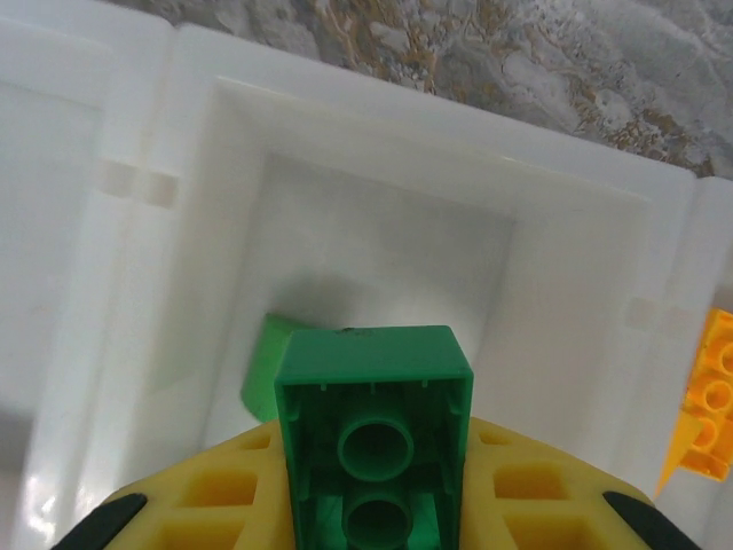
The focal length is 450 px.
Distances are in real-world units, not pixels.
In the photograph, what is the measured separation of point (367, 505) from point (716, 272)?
3.73 inches

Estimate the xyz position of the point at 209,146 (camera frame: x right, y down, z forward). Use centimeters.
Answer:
(-3.4, -2.8, 9.6)

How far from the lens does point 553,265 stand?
0.141m

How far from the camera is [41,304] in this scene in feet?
0.554

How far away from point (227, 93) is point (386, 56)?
0.096 metres

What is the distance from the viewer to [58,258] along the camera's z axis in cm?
16.8

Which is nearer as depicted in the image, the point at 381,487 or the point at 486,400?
the point at 381,487

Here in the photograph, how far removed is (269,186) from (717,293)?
183mm

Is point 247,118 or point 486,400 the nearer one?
point 247,118

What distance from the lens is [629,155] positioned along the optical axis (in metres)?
0.100

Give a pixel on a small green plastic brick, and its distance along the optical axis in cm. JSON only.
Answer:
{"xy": [372, 378], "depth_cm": 6.8}

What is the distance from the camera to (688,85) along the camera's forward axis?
180 mm

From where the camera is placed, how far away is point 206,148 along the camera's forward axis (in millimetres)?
95

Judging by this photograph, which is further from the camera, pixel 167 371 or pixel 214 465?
pixel 167 371

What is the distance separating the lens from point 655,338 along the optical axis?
0.104m

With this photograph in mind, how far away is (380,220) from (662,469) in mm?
116

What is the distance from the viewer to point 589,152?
0.099m

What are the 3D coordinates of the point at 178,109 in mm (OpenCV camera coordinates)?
(-40, -35, 93)
